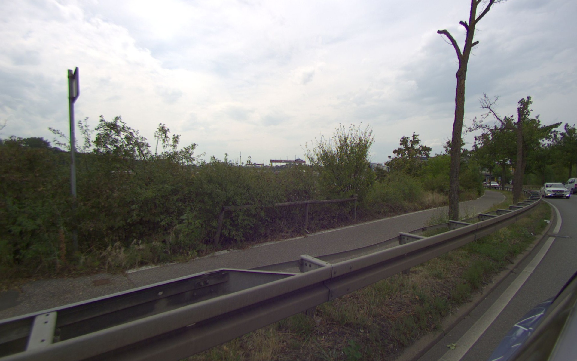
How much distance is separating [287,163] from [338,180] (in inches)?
77.0

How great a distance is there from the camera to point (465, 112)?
6.62m

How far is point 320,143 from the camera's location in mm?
9112

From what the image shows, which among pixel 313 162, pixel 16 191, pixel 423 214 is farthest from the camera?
pixel 423 214

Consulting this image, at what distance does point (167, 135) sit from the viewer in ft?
23.7

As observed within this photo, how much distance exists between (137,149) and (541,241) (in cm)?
949

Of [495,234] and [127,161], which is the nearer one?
[127,161]

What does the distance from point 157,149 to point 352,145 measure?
6.05m

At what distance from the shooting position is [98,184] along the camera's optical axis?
530cm

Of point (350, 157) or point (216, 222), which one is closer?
point (216, 222)

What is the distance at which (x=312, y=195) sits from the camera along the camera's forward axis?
785 cm

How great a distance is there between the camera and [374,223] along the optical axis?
28.8ft

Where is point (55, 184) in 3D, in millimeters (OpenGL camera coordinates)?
(-3651, -117, -4749)

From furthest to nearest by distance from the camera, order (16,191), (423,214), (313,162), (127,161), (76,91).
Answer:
(423,214) > (313,162) > (127,161) > (76,91) > (16,191)

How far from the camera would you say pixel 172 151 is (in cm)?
618

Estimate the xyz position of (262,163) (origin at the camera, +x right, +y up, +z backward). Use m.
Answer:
(-0.49, 0.29, -6.64)

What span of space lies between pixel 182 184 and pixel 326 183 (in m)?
4.54

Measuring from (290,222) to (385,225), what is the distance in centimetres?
311

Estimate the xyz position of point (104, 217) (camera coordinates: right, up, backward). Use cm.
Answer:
(-263, -57, -435)

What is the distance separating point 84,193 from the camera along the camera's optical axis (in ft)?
14.8

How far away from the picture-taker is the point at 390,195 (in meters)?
11.5

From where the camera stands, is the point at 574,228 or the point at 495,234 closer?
the point at 495,234

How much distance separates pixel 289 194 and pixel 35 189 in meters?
4.86
